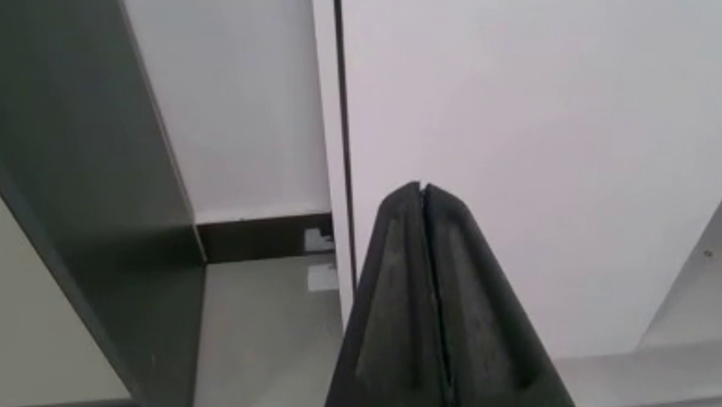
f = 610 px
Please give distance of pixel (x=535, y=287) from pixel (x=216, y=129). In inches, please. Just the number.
13.8
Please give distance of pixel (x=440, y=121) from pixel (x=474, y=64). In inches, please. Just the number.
1.4
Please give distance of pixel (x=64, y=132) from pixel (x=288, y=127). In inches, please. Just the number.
10.1
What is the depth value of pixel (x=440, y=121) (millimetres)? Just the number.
304
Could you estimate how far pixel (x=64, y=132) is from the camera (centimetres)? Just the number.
37.9
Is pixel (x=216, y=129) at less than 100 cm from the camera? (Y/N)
Y
